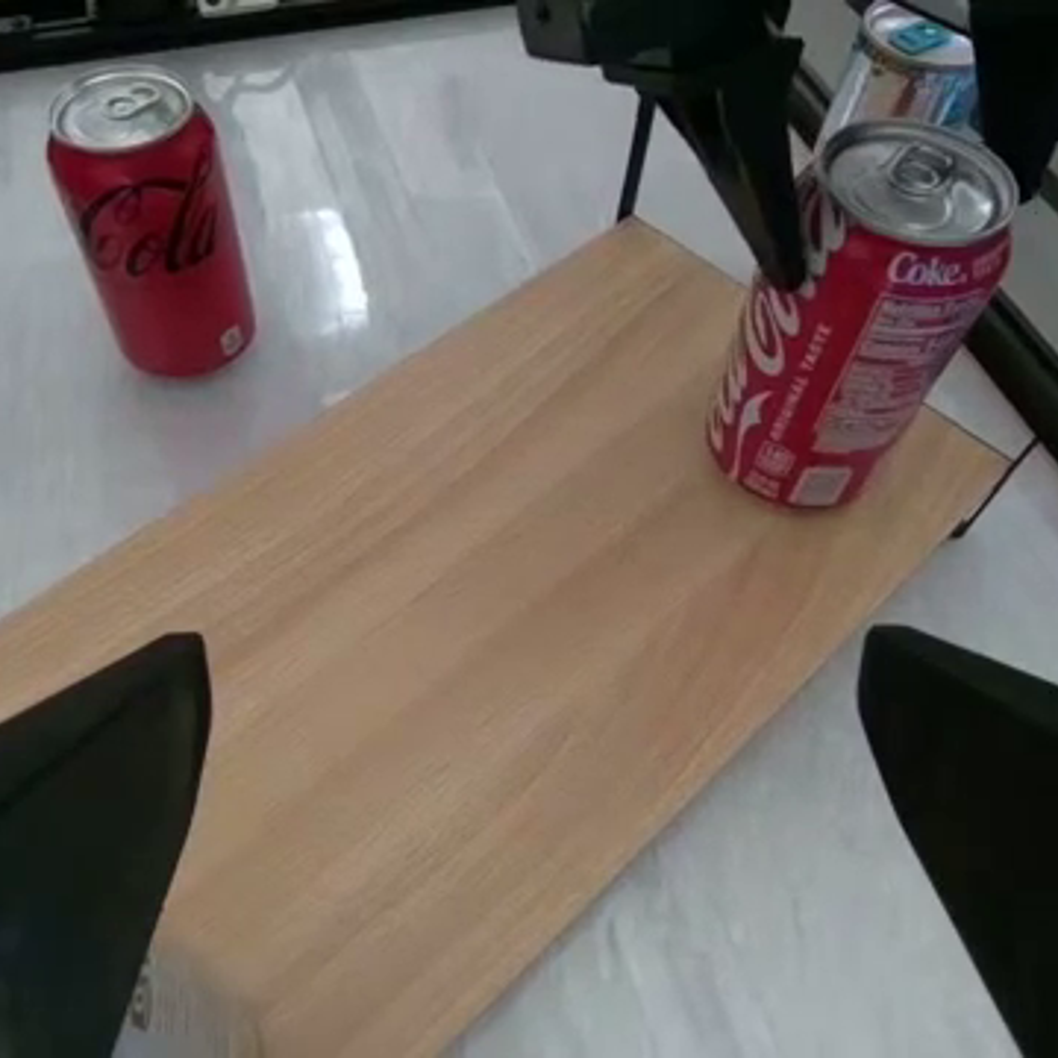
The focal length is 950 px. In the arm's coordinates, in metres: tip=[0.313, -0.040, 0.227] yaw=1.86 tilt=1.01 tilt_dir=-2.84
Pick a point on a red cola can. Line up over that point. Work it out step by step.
Red cola can: pixel (859, 307)
Where the gripper would land: (484, 1017)
Error right in the image: about 0.112 m
Error up in the image: about 0.172 m
Image right, in the arm's axes = (cos(yaw), sin(yaw)) = (cos(1.86), sin(1.86)) = (-0.285, 0.958)
Image up, in the arm's axes = (-sin(yaw), cos(yaw)) = (-0.958, -0.285)
Move = error right * image right + error up * image up = 0.112 * (-0.285, 0.958) + 0.172 * (-0.958, -0.285) = (-0.197, 0.058) m
Goal = tip + move = (0.313, -0.040) + (-0.197, 0.058) = (0.116, 0.018) m
Length of the move = sqrt((-0.197)^2 + 0.058^2) = 0.205 m
Lined up before moving (within 0.02 m)? 0.205 >= 0.02, so no
